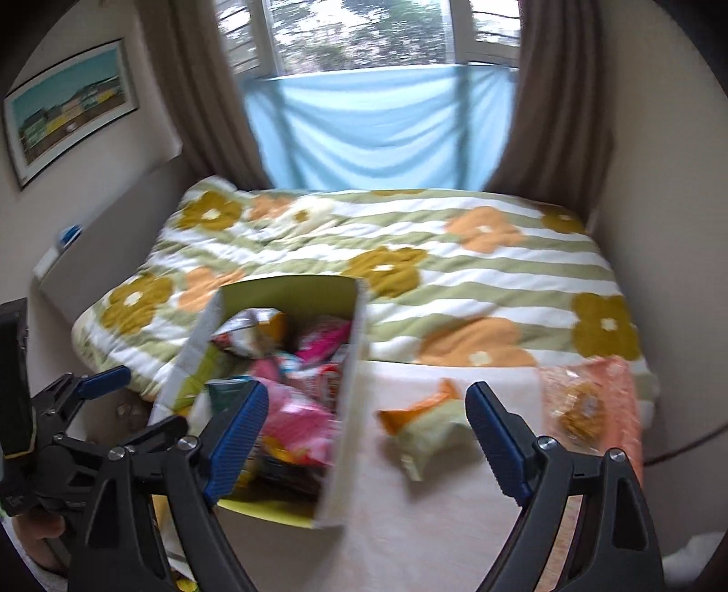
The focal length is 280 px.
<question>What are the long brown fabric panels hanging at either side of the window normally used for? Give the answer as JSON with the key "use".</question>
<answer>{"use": "blocking light and giving privacy"}</answer>
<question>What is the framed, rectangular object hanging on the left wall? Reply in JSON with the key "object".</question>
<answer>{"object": "picture"}</answer>
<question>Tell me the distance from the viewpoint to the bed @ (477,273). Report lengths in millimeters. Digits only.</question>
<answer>753</answer>
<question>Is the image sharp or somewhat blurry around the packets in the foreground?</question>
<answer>Somewhat blurry</answer>
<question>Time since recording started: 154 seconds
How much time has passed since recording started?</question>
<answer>154 seconds</answer>
